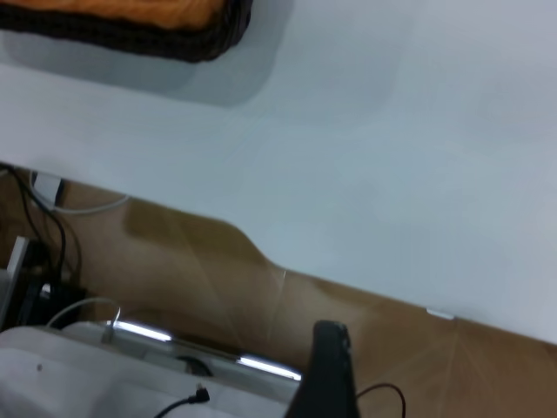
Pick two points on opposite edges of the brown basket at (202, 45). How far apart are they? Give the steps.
True span ≈ 17.5 cm
Edge pixels: (40, 34), (245, 30)
Apparent span = √((245 - 40)² + (34 - 30)²) = 205 px
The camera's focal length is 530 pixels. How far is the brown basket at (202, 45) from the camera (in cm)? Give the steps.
Depth = focal length · true span / apparent span = 530 · 17.5 / 205 = 45.2 cm
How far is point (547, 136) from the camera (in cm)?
41.7
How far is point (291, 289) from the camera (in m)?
1.124
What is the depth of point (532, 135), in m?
0.418
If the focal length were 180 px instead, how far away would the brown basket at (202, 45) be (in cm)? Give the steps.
Depth = focal length · true span / apparent span = 180 · 17.5 / 205 = 15.4 cm
